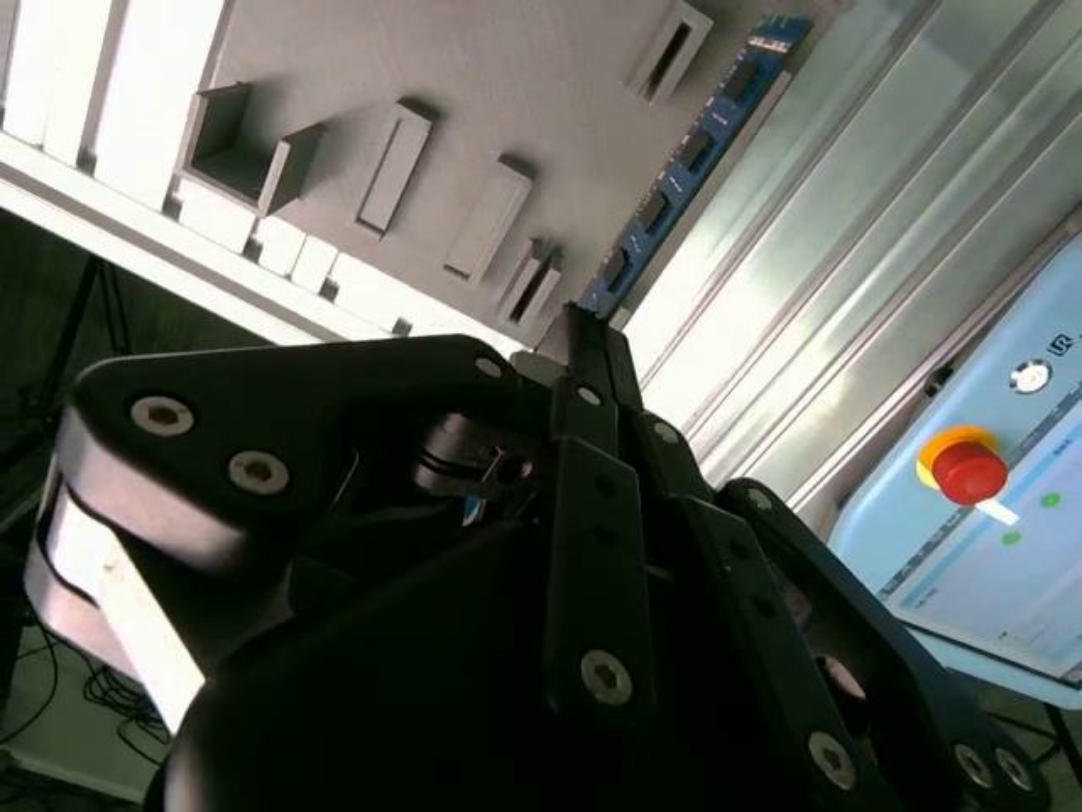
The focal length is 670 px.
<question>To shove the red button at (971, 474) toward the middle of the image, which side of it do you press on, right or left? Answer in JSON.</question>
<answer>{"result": "right"}</answer>
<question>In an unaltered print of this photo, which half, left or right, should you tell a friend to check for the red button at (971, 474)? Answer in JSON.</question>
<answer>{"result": "right"}</answer>
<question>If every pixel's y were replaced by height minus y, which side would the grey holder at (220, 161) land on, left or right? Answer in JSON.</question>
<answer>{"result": "left"}</answer>
